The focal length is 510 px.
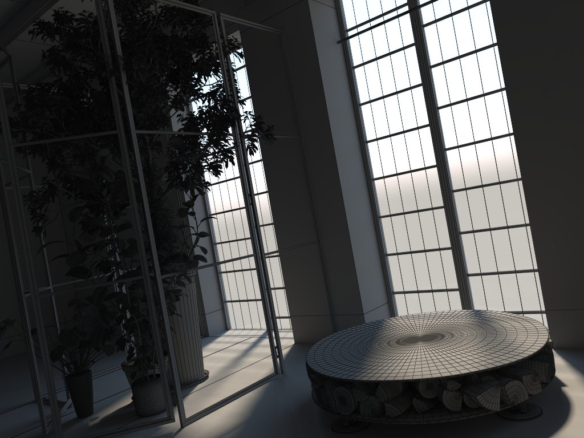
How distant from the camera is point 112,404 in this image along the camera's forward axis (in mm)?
4665

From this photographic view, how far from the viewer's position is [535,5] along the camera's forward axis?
12.8ft

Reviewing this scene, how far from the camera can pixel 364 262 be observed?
210 inches

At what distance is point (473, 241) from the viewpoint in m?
4.96

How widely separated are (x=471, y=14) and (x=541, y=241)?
7.33ft

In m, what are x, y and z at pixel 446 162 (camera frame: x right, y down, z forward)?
(1.54, -0.57, 5.04)

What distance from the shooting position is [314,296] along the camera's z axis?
554cm

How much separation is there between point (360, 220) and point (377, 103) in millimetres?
1283

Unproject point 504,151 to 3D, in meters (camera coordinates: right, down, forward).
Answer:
(1.97, -0.63, 4.69)

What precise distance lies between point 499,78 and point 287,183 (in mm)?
2365

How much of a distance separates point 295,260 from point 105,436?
8.78ft

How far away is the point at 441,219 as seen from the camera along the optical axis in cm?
514

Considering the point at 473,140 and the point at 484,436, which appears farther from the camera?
the point at 473,140

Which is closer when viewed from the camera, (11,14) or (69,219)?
(69,219)

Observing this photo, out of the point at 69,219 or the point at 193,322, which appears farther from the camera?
the point at 193,322

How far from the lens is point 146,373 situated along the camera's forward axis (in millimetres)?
4140

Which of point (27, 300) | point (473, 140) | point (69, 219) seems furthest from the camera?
point (27, 300)

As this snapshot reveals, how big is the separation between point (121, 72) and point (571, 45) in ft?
11.1

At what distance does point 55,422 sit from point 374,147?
3926mm

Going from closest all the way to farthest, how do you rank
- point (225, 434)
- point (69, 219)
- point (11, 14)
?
1. point (225, 434)
2. point (69, 219)
3. point (11, 14)

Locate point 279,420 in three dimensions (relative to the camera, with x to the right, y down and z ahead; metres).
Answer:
(-0.09, 1.43, 3.58)

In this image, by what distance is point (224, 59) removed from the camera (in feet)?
15.4

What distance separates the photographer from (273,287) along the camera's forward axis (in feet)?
21.9
